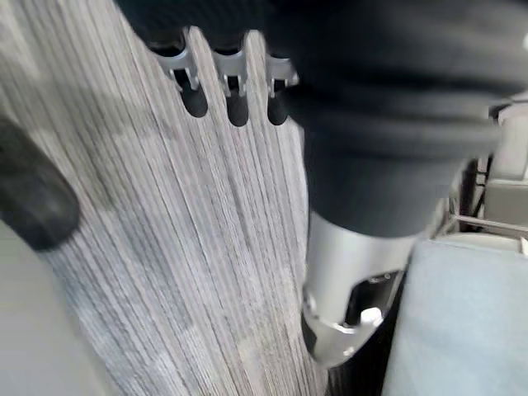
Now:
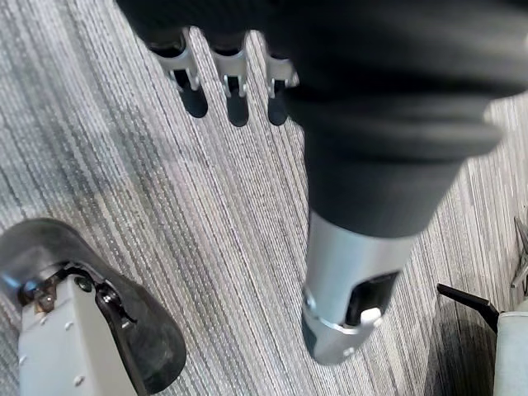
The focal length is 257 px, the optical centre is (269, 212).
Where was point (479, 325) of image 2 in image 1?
hidden
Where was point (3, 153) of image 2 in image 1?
out of view
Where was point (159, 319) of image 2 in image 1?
[38, 164]
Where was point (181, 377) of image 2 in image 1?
[77, 245]
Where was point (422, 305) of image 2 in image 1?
hidden
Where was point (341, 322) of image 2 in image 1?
on the gripper
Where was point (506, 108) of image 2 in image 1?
hidden
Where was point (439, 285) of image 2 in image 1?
hidden
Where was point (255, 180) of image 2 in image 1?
hidden
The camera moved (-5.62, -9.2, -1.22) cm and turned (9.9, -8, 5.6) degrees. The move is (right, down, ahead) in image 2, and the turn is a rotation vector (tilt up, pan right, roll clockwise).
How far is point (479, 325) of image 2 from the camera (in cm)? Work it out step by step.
Same point in image 1: hidden, so can't triangulate
Depth by eye ≈ 86.6 cm
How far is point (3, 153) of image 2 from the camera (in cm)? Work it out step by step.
Same point in image 1: out of view, so can't triangulate
Depth by eye ≈ 22.6 cm
